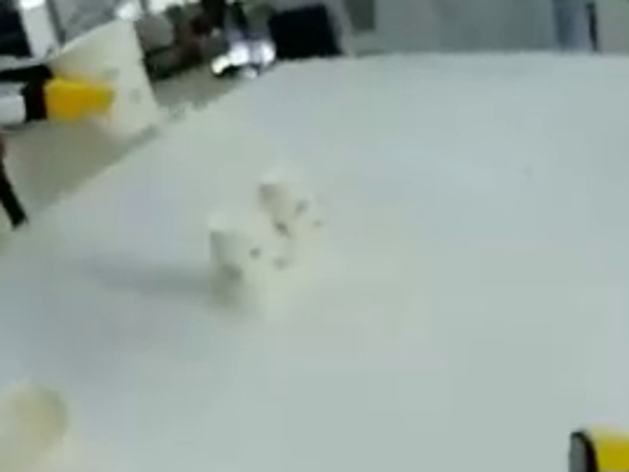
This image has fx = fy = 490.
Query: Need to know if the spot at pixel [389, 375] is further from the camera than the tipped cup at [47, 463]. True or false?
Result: true
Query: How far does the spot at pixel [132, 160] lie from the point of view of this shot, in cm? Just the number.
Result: 86.4
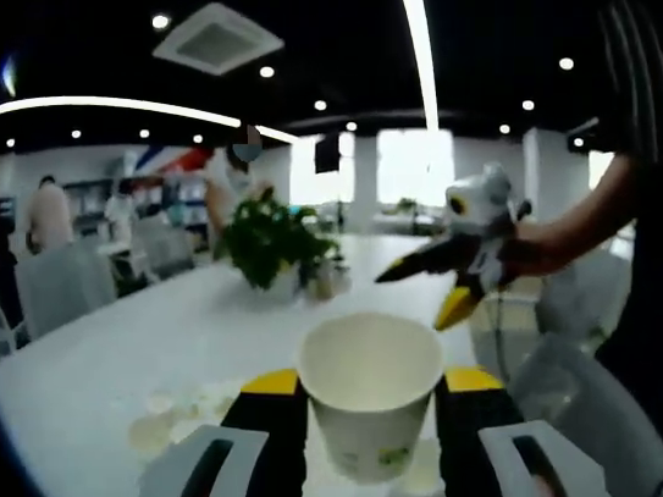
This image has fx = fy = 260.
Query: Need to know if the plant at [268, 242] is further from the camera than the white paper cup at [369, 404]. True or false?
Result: true
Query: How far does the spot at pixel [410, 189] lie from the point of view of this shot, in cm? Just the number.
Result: 508.1
